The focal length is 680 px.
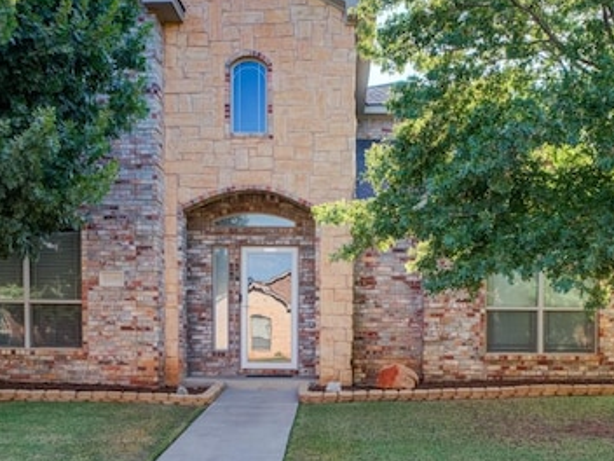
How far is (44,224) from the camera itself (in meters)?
8.22

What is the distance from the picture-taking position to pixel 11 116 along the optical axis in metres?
7.19

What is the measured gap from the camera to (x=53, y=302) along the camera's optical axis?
10.6m

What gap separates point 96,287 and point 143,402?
6.53 ft

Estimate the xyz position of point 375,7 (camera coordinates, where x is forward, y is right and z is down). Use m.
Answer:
(7.90, 0.80, -2.61)

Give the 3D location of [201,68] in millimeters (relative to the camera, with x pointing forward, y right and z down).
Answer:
(10685, -1693, -2584)

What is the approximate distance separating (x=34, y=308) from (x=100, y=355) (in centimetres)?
136

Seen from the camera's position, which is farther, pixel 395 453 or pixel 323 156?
pixel 323 156

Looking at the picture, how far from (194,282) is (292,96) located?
143 inches

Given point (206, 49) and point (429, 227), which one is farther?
point (206, 49)

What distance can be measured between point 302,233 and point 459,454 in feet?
18.0

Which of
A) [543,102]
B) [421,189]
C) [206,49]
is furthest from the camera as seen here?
[206,49]

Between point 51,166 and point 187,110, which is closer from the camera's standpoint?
point 51,166

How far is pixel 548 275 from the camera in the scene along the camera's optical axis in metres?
6.68

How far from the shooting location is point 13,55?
7168 mm

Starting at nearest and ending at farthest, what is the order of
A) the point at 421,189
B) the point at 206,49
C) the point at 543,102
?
the point at 543,102 → the point at 421,189 → the point at 206,49

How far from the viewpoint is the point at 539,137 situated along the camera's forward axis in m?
6.39

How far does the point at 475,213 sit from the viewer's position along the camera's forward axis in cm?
709

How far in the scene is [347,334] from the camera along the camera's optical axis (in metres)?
10.8

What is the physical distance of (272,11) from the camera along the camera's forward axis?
10694 mm

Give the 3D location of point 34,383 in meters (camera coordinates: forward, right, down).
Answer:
(10.50, -4.29, 2.39)

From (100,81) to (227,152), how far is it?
10.0ft

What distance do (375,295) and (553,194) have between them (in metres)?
4.61
